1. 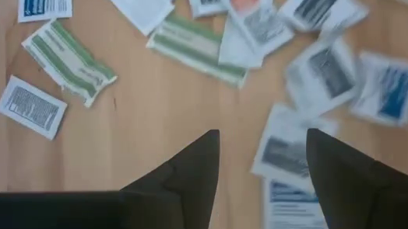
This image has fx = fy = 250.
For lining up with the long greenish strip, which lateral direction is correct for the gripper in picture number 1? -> left
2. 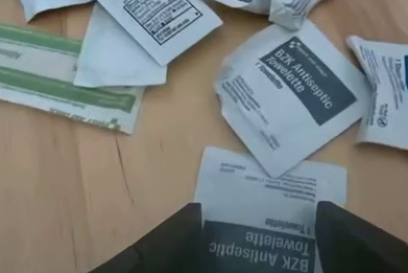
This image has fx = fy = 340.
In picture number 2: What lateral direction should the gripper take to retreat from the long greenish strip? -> right
